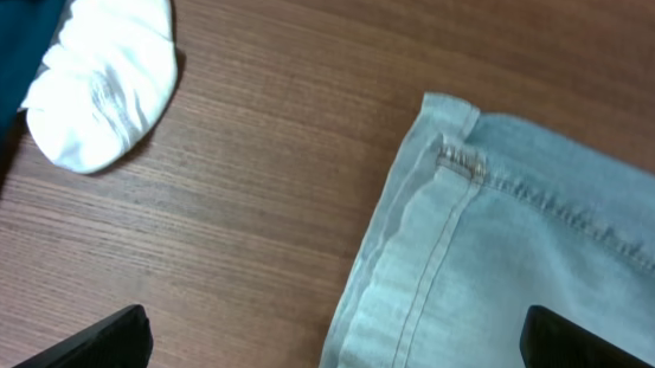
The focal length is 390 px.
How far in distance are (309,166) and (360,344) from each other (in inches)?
4.02

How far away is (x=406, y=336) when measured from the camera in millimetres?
208

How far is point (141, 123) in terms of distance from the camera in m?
0.212

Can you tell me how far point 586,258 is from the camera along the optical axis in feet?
0.730

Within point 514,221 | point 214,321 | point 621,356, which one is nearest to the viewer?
point 621,356

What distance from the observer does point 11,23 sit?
0.201 metres

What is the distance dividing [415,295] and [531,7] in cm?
20.3

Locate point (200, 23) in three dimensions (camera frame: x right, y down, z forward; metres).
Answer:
(-0.075, -0.096, 0.232)

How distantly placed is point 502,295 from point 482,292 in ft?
0.040

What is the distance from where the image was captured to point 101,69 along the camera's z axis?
0.210 metres

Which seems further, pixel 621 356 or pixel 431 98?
pixel 431 98

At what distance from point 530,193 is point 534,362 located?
0.162 m

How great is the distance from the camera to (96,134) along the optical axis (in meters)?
0.206

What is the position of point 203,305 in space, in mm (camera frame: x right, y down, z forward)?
(-65, 64, 204)

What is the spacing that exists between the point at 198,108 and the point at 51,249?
10.7cm

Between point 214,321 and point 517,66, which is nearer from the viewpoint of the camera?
point 214,321

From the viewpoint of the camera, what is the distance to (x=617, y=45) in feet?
0.821

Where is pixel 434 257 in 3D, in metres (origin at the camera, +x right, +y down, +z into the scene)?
(0.061, 0.042, 0.216)

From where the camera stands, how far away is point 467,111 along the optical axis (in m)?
0.233

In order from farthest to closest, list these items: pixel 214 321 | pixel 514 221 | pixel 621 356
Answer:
pixel 514 221
pixel 214 321
pixel 621 356

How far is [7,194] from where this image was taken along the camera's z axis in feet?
0.679

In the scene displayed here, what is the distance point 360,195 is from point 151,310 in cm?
12.7

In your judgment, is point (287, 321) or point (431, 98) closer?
point (287, 321)
